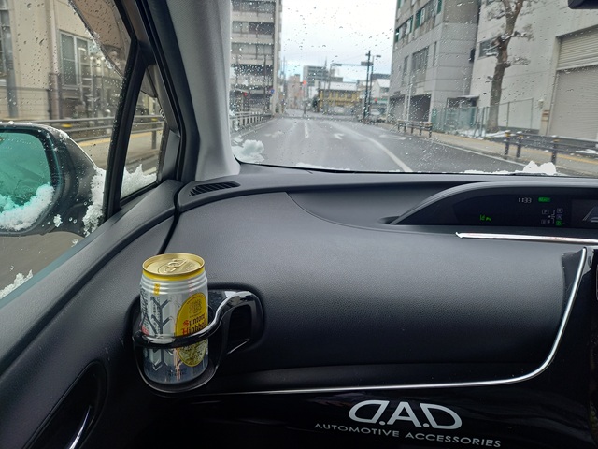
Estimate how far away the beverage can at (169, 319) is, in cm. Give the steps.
Opposite edges: (174, 253), (174, 385)
Physical size ≈ 13.7 cm
Size in pixels = 385 - 253 = 132 px
Focal length ≈ 430 px
Depth = focal length · physical size / size in pixels = 430 · 13.7 / 132 = 44.6 cm
